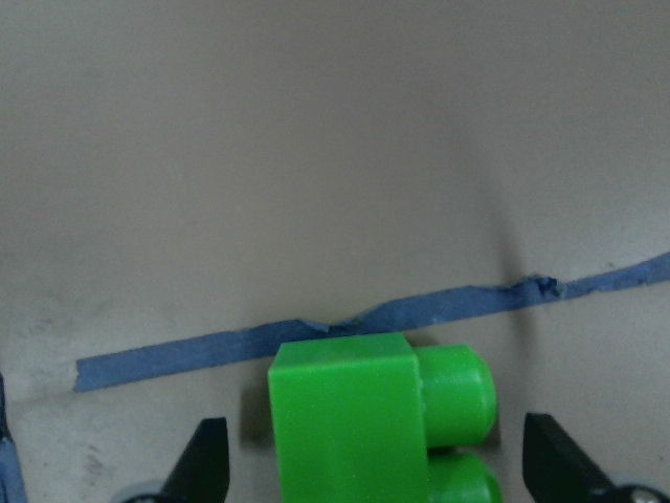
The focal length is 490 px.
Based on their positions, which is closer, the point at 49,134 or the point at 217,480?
the point at 217,480

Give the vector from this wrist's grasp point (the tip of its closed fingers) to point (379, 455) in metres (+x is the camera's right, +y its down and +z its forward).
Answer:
(-0.001, -0.007, -0.039)

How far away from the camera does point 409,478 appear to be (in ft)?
0.40

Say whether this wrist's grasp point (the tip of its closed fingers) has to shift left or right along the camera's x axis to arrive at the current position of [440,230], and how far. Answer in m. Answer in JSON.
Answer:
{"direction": "right", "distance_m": 0.021}

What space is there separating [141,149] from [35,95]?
38mm

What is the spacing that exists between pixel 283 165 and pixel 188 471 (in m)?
0.09

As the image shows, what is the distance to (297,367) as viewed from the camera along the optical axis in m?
0.12

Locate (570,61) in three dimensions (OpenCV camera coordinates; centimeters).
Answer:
(7.3, -5.9, 15.2)

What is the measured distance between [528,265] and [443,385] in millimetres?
51

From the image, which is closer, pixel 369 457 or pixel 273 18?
pixel 369 457

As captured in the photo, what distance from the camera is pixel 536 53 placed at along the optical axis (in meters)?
0.15

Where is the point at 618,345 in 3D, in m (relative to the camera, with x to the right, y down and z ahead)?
(0.088, 0.029, 0.153)

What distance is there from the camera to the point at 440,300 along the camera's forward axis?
15.3 centimetres

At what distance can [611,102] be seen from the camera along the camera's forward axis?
0.498 ft

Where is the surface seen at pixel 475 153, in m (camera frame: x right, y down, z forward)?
(0.043, -0.031, 0.152)

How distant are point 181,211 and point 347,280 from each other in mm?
56

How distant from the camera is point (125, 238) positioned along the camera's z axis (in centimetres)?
15.3

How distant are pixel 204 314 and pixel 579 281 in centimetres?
11.8

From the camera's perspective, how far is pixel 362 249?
153mm

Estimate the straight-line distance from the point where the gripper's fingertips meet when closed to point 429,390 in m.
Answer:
0.04

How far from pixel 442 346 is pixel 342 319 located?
3.2cm

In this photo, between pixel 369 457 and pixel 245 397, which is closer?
pixel 369 457

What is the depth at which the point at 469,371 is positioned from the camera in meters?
0.13

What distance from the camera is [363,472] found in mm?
121
